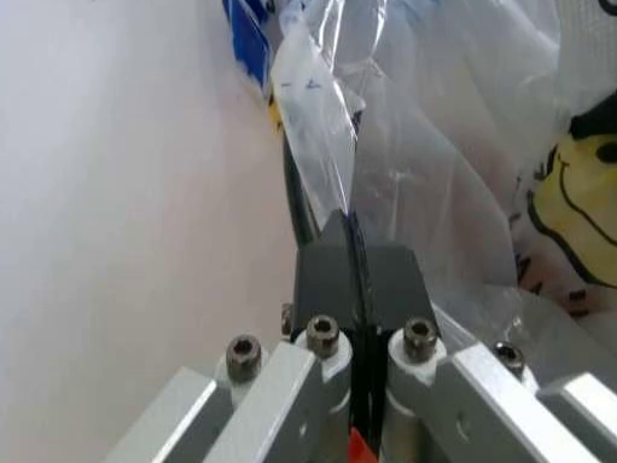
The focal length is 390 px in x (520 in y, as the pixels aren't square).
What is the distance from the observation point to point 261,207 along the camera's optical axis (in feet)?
1.481

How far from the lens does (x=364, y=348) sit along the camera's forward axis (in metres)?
0.099

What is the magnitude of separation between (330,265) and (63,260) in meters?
0.350

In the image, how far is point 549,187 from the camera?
23.6 centimetres

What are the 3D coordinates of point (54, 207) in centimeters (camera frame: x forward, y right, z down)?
(36.0, -23.2, -1.6)

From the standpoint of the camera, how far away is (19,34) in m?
0.326

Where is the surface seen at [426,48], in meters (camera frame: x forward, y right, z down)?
(0.212, 0.065, -0.075)

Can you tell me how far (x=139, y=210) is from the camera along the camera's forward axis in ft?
1.292

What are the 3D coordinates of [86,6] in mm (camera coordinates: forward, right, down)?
(342, -193, -147)

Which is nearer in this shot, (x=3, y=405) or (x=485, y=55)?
(x=485, y=55)

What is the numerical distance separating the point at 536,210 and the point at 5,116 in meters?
0.414

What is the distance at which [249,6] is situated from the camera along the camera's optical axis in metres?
0.326

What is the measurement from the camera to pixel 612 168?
21.4 cm

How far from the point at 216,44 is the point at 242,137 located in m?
0.075

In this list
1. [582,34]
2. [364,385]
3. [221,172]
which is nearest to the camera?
[364,385]

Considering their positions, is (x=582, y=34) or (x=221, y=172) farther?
(x=221, y=172)

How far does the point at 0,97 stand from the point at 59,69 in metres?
0.048

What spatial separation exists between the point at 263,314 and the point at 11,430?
26.2 cm

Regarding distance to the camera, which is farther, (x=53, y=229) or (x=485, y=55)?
(x=53, y=229)

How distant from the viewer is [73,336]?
38.7 cm

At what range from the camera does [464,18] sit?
0.694ft

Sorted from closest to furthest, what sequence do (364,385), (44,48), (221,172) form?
1. (364,385)
2. (44,48)
3. (221,172)

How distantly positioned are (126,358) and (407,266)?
38.4 cm
